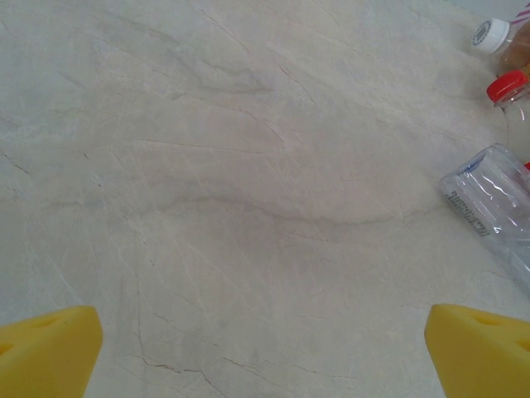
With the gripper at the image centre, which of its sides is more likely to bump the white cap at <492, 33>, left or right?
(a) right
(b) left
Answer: a
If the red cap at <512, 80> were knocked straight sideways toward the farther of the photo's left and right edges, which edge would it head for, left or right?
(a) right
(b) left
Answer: b
